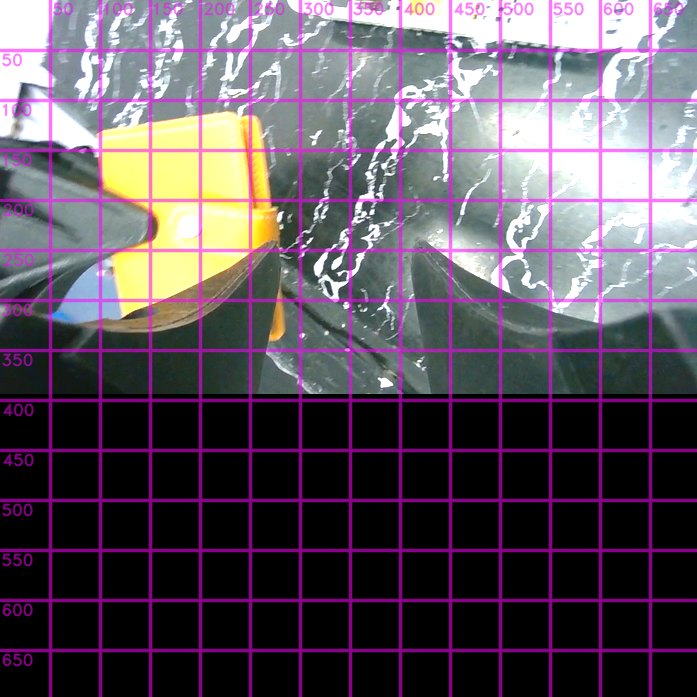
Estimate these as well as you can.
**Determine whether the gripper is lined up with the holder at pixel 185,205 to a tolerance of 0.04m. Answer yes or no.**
No.

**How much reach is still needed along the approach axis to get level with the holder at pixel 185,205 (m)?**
0.017m.

